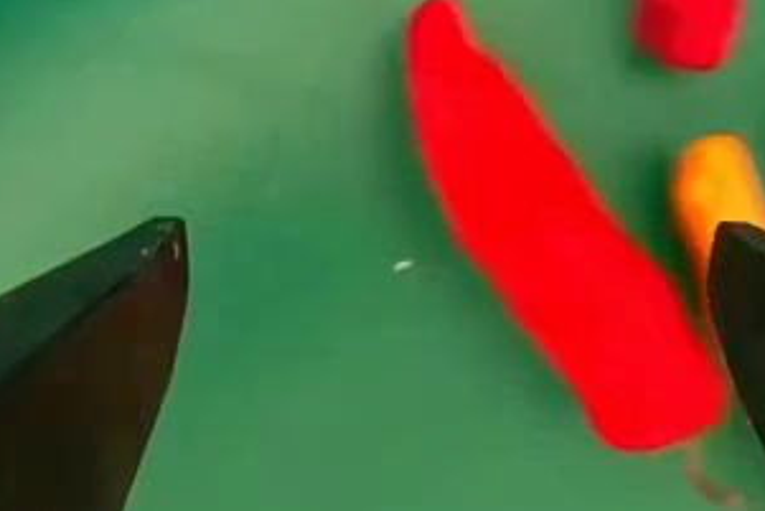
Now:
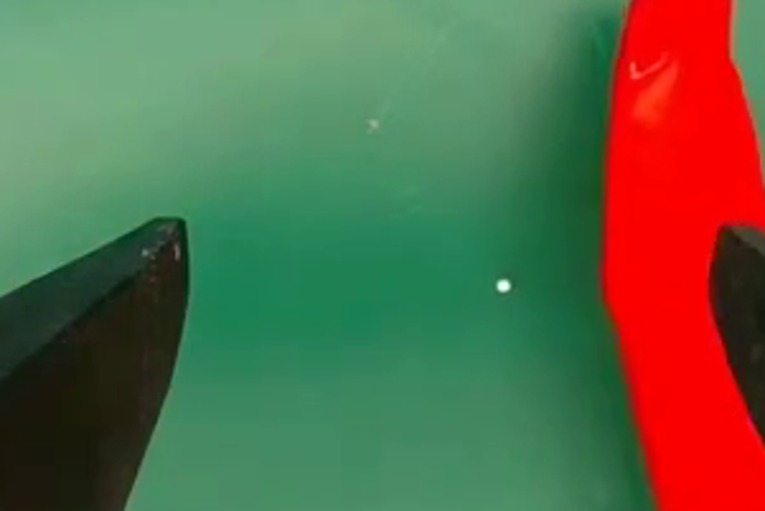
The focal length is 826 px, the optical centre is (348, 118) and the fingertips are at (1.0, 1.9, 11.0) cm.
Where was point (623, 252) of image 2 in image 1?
[462, 214]
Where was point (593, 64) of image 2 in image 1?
[395, 88]
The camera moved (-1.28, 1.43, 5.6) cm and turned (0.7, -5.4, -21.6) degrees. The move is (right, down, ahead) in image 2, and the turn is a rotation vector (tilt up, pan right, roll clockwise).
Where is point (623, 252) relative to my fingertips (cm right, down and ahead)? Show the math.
Same point in image 1: (462, 214)
Lens distortion: small
Without the rotation = (462, 214) rotated by (-0.7, 5.4, 21.6) degrees = (495, 276)
Disparity in x = 495 - 623 = -128 px
Pixels from centre = 495 - 348 = 147 px
Depth = (focal length * move right - pixels from centre * move ahead) / disparity = (826 * (-1.28) - 147 * 5.6) / (-128) = (-1057.28 - 823.2) / (-128) = -1880.48 / (-128) = 14.7 cm
Right of the camera = (x - centre x) * depth / focal length = (623 - 348) * 14.7 / 826 = 4.9 cm
Down from the camera = (y - centre y) * depth / focal length = (252 - 118) * 14.7 / 826 = 2.4 cm
From the fingertips = (right, down, depth) - fingertips = (4.9, 2.4, 14.7) - (1.0, 1.9, 11.0) = (3.9, 0.5, 3.7) cm
Between the fingers? no
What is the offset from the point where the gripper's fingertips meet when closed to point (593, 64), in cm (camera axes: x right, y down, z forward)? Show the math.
Same point in image 1: (395, 88)
Lens distortion: small
Without the rotation = (395, 88) rotated by (-0.7, 5.4, 21.6) degrees = (478, 132)
Disparity in x = 478 - 593 = -115 px
Pixels from centre = 478 - 348 = 130 px
Depth = (focal length * move right - pixels from centre * move ahead) / disparity = (826 * (-1.28) - 130 * 5.6) / (-115) = (-1057.28 - 728) / (-115) = -1785.28 / (-115) = 15.5 cm
Right of the camera = (x - centre x) * depth / focal length = (593 - 348) * 15.5 / 826 = 4.6 cm
Down from the camera = (y - centre y) * depth / focal length = (64 - 118) * 15.5 / 826 = -1.0 cm
From the fingertips = (right, down, depth) - fingertips = (4.6, -1.0, 15.5) - (1.0, 1.9, 11.0) = (3.6, -2.9, 4.5) cm
Between the fingers? no
